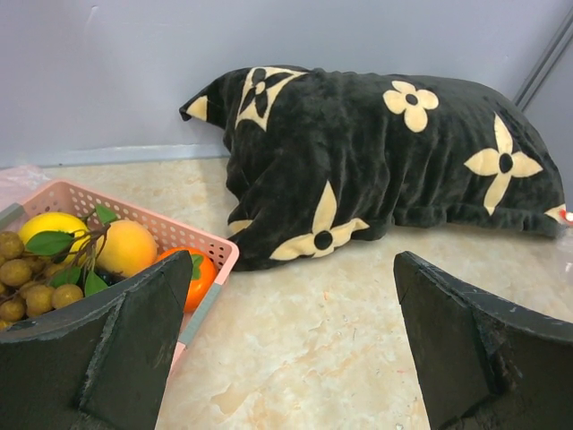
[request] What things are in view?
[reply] Pink basket, assorted fruit, dark patterned cloth, gripper jaws.
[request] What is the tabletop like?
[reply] It is a beige, marble-patterned surface.
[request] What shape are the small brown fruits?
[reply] The small brown fruits are round.
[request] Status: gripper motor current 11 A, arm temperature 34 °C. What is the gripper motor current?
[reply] The gripper motor current is 11 A.
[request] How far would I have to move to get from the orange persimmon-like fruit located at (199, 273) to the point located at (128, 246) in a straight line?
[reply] Looks like 9.4 cm.
